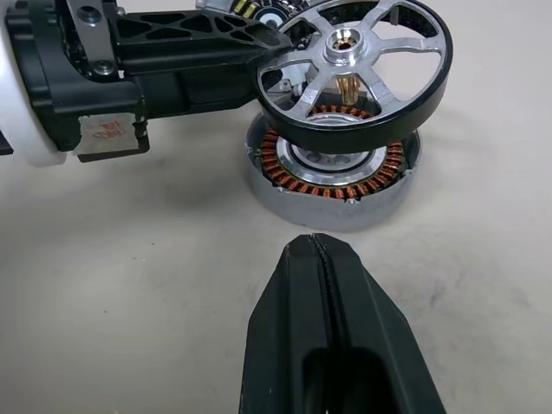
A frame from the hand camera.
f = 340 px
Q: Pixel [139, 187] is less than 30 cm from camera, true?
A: yep
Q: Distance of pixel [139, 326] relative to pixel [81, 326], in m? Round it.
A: I'd say 0.03 m.
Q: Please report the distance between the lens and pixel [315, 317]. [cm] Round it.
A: Roughly 6 cm.
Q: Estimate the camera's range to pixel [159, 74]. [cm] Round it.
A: Its depth is about 12 cm.
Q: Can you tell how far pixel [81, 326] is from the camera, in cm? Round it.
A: Close to 16 cm.
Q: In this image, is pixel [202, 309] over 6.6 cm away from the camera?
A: yep
